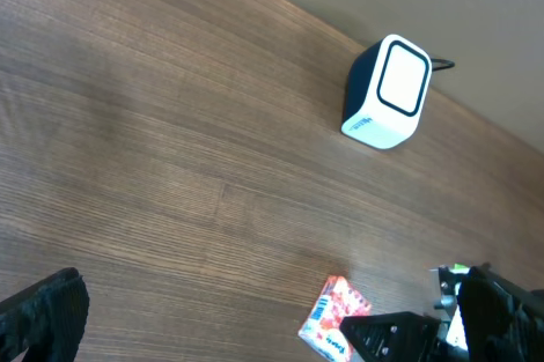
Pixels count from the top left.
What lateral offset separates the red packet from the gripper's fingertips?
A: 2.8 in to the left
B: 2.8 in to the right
B
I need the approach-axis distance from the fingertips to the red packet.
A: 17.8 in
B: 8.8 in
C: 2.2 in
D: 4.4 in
B
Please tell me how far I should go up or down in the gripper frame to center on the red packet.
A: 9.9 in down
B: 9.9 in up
A
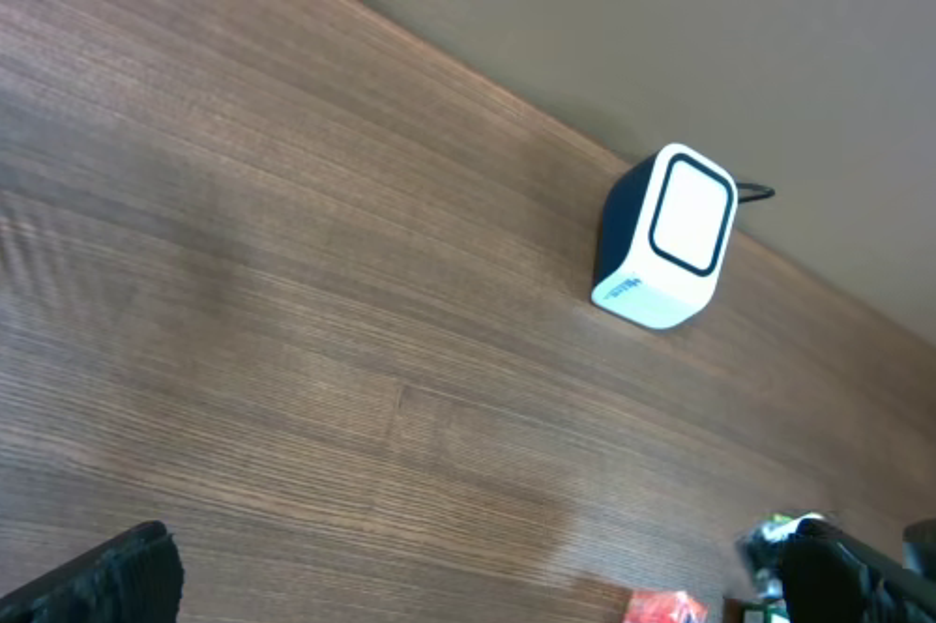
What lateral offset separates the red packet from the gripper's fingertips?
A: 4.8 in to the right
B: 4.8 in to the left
A
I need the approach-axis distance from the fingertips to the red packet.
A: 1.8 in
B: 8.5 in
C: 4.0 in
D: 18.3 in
B
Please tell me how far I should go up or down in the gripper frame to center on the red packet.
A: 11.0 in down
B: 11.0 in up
A
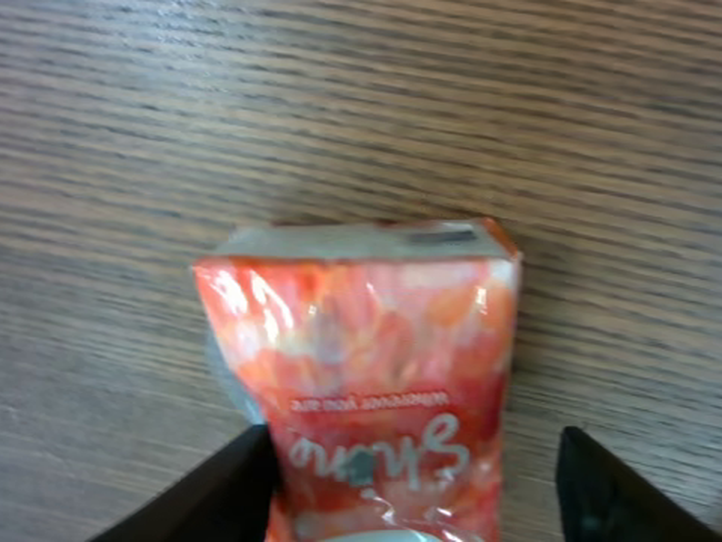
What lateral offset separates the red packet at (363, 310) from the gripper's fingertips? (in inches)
0.3 in to the left
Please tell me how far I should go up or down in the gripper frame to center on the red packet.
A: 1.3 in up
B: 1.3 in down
A
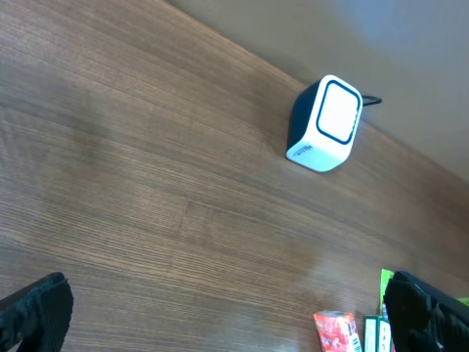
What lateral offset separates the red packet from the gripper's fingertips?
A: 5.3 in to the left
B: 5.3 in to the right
B
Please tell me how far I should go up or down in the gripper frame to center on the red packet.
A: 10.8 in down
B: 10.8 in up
A
